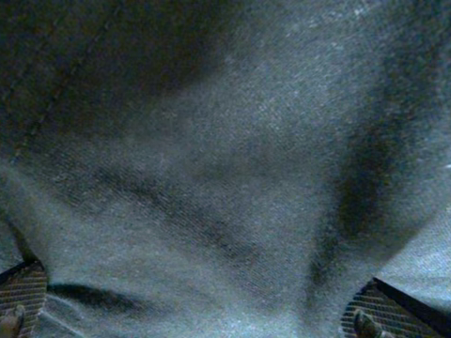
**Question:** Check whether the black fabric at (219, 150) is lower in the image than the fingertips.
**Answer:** no

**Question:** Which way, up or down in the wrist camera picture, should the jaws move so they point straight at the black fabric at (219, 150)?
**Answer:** up

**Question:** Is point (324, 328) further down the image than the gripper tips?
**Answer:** yes

